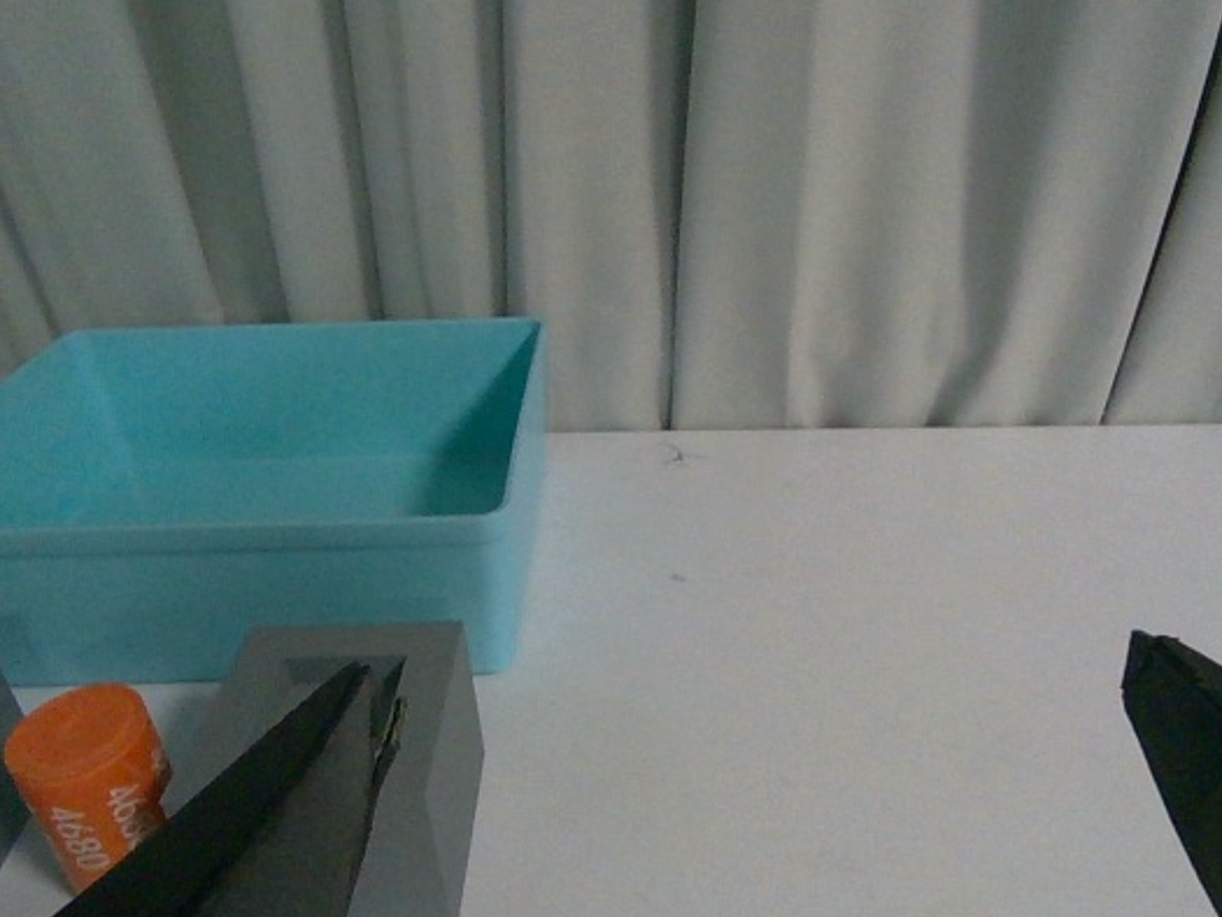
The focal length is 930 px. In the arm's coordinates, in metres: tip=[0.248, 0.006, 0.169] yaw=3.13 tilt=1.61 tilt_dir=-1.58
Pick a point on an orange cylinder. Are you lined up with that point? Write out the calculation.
Orange cylinder: at (89, 766)
Where the gripper would land, going straight down: below the image
Offset right in the image ≈ -0.209 m
Offset up in the image ≈ 0.161 m
Image right, in the arm's axes = (cos(yaw), sin(yaw)) = (cos(3.13), sin(3.13)) = (-1.000, 0.012)
Image up, in the arm's axes = (-sin(yaw), cos(yaw)) = (-0.012, -1.000)
Move = offset right * image right + offset up * image up = -0.209 * (-1.000, 0.012) + 0.161 * (-0.012, -1.000) = (0.207, -0.164) m
New position = tip + move = (0.248, 0.006) + (0.207, -0.164) = (0.455, -0.158) m
Length of the move = sqrt(0.207^2 + (-0.164)^2) = 0.264 m
Lined up (within 0.02 m)? 0.264 >= 0.02, so no
